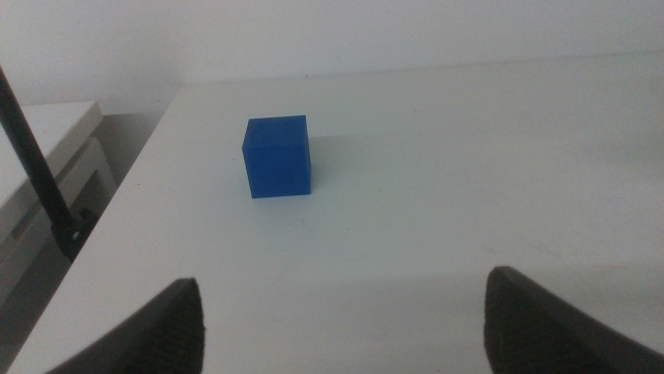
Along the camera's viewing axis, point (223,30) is 57.3 cm out.
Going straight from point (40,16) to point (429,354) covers 57.9 cm.
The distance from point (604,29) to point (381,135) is 33.9 cm.
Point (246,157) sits 37.3 cm from the camera.
